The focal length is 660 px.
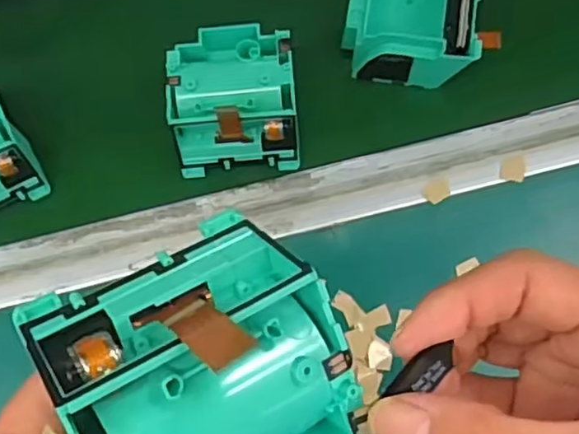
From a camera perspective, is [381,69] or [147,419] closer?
[147,419]

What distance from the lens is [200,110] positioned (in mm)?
379

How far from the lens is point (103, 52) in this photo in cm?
44.4

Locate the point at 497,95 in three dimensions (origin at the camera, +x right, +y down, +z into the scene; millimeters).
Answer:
(140, -82, 447)

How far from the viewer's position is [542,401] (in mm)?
207

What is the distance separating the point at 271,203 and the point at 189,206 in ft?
0.162

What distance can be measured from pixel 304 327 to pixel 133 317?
0.047 metres

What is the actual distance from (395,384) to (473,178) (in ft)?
0.784

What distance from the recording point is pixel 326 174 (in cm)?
39.7

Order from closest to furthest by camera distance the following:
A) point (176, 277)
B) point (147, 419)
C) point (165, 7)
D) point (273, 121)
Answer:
point (147, 419) < point (176, 277) < point (273, 121) < point (165, 7)

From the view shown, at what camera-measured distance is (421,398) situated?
6.84 inches

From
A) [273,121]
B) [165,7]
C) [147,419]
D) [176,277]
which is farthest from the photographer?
[165,7]

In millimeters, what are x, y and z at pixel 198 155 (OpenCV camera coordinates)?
(-54, -37, 394)

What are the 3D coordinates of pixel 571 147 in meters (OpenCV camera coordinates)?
(0.169, -0.042, 0.400)

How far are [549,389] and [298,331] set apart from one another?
0.085m

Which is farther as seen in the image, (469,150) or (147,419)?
(469,150)

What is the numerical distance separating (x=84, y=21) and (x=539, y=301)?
0.374 m

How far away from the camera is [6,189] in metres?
0.392

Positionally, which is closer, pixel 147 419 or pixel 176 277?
pixel 147 419

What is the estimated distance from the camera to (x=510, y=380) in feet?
0.698

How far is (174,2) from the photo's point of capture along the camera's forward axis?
1.482ft

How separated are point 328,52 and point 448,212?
130 millimetres

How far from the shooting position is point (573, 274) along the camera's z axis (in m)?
0.174
